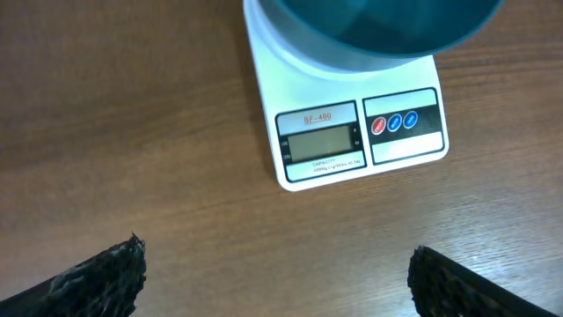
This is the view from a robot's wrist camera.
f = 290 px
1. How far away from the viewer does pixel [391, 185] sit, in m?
0.252 m.
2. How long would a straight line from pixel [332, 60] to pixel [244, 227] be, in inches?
5.7 in.
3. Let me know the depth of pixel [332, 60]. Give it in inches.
6.9 in.
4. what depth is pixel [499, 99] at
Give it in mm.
274 mm.
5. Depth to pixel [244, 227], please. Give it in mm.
234 mm.
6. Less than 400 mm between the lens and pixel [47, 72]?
Yes.
